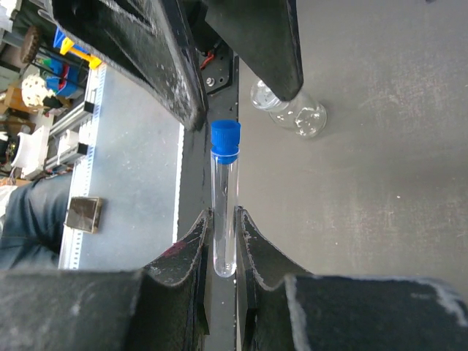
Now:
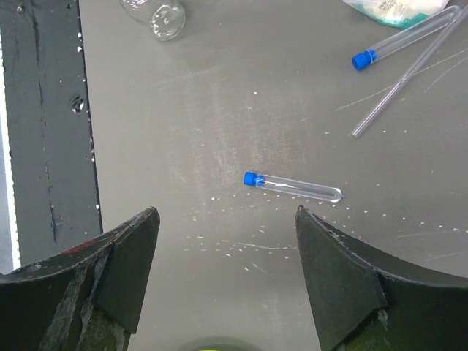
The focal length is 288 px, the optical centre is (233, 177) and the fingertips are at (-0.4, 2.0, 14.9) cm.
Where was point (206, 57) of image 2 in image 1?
[346, 156]
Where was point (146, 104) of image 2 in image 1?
[285, 194]
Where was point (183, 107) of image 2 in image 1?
[319, 203]
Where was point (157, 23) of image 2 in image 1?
[300, 127]
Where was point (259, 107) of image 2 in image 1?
[402, 213]
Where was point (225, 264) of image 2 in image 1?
out of view
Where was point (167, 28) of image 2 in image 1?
[309, 128]
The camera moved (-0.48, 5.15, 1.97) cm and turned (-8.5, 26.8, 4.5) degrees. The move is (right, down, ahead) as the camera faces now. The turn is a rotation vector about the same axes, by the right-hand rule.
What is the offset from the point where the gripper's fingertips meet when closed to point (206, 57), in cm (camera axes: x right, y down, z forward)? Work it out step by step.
Match in image 1: (346, 156)
Lens distortion: small
With the camera's turn undone = (346, 156) rotated by (8.5, -26.8, -4.5) degrees = (203, 111)
Parallax in y = 111 - 57 = 54 px
Pixels from centre = 111 - 177 = -66 px
Depth = (focal length * move down - pixels from centre * move ahead) / parallax = (288 * 5.15 - (-66) * 1.97) / 54 = (1483.2 - (-130.02)) / 54 = 1613.22 / 54 = 29.9 cm
Right of the camera ~ -2.9 cm
Down from the camera ~ -12.6 cm
Offset = (right, down, depth) - fingertips = (-2.9, -12.6, 29.9) - (-0.4, 2.0, 14.9) = (-2.5, -14.6, 15.0) cm
Between the fingers? no
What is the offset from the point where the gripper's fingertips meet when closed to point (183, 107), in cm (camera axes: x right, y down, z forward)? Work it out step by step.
Match in image 1: (319, 203)
Lens distortion: small
With the camera's turn undone = (319, 203) rotated by (8.5, -26.8, -4.5) degrees = (181, 158)
Parallax in y = 158 - 107 = 51 px
Pixels from centre = 158 - 177 = -19 px
Depth = (focal length * move down - pixels from centre * move ahead) / parallax = (288 * 5.15 - (-19) * 1.97) / 51 = (1483.2 - (-37.43)) / 51 = 1520.63 / 51 = 29.8 cm
Right of the camera = (x - centre x) * depth / focal length = (183 - 233) * 29.8 / 288 = -5.2 cm
Down from the camera = (y - centre y) * depth / focal length = (107 - 177) * 29.8 / 288 = -7.2 cm
Offset = (right, down, depth) - fingertips = (-5.2, -7.2, 29.8) - (-0.4, 2.0, 14.9) = (-4.8, -9.2, 14.9) cm
Between the fingers? no
